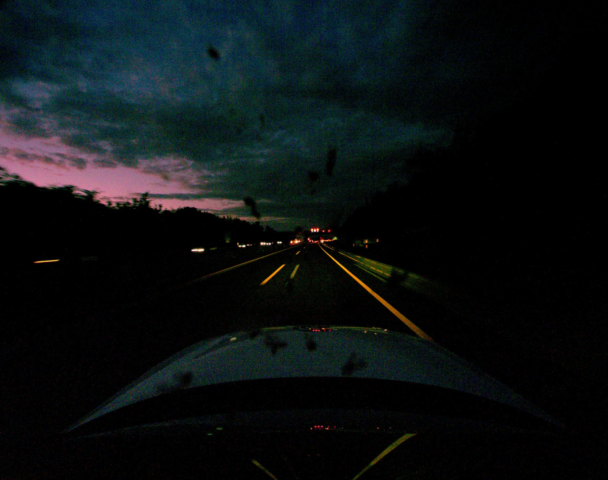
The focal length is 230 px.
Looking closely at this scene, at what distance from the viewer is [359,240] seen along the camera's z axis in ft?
121

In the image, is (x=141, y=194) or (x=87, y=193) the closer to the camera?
(x=87, y=193)

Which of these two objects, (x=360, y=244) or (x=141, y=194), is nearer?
(x=360, y=244)

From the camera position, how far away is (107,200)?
167 feet

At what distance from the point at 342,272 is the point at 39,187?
191ft

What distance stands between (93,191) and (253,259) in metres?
45.7

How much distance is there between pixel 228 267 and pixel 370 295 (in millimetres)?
9250

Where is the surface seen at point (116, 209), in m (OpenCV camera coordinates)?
(-42.27, -6.35, 50.21)

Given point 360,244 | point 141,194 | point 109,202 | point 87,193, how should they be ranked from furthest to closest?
point 141,194 → point 109,202 → point 87,193 → point 360,244

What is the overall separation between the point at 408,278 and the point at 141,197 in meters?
74.5

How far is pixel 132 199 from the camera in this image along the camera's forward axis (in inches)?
2331

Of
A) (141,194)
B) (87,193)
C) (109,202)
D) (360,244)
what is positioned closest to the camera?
(360,244)

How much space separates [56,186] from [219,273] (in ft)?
182

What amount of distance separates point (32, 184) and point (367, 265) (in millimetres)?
60729

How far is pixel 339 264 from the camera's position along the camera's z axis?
44.8 ft

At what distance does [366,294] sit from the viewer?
648 cm

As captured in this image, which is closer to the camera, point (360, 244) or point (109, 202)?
point (360, 244)

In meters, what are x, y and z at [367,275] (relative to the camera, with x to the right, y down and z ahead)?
(2.51, 1.52, 9.57)

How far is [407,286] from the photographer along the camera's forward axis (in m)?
6.74

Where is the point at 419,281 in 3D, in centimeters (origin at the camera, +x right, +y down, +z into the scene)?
(295, 112, 604)

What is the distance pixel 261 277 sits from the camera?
9325 millimetres

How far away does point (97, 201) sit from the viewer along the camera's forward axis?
140ft

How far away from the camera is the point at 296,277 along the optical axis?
366 inches
